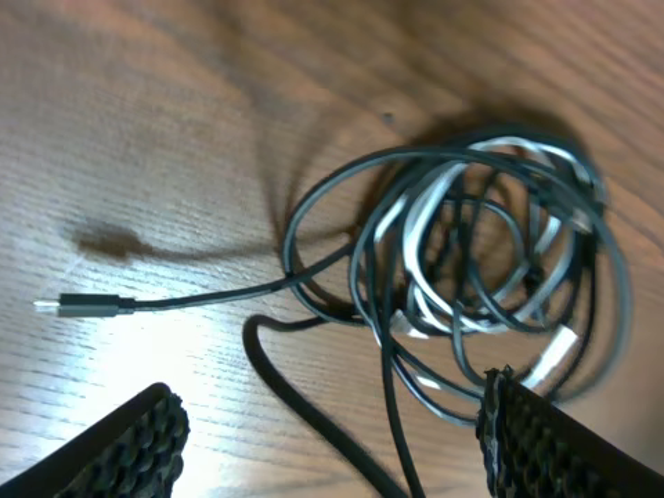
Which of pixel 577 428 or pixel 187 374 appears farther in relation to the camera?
pixel 187 374

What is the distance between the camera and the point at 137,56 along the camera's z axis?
0.537ft

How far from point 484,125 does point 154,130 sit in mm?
145

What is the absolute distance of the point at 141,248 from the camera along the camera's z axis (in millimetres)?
188

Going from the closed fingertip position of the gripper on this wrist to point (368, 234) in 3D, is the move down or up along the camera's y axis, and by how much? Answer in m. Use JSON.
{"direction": "up", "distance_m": 0.040}

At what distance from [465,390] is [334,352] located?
7.8 centimetres

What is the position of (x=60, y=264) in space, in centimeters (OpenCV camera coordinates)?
(-11.1, 0.6, 18.2)

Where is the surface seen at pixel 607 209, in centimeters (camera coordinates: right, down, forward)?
(15.3, -2.2, 24.7)

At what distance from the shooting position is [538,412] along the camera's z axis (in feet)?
0.26

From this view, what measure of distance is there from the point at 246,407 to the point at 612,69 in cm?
24.7

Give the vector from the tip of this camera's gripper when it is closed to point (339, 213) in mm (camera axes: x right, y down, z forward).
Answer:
(4, -50, 111)

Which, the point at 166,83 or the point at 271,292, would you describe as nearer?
the point at 166,83

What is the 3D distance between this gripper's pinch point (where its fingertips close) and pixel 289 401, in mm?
150

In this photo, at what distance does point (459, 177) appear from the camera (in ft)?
0.68

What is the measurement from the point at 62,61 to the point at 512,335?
0.834 ft

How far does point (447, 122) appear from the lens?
0.670 ft

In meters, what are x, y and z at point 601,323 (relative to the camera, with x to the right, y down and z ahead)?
(0.167, 0.046, 0.277)

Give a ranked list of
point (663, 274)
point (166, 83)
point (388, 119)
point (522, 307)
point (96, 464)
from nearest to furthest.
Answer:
1. point (96, 464)
2. point (166, 83)
3. point (388, 119)
4. point (522, 307)
5. point (663, 274)

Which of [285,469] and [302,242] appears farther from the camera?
[285,469]

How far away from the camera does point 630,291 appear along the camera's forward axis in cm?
26.9

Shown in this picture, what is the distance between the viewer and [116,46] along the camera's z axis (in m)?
0.16

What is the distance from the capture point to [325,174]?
19.8cm

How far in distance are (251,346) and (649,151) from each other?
0.23 m

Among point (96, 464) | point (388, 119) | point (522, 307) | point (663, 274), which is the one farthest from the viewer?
point (663, 274)

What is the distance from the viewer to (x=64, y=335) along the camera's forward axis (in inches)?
7.60

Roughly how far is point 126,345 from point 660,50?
293 millimetres

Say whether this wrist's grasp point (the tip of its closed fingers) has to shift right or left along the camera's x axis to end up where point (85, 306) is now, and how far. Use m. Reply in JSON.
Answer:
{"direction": "left", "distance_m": 0.093}
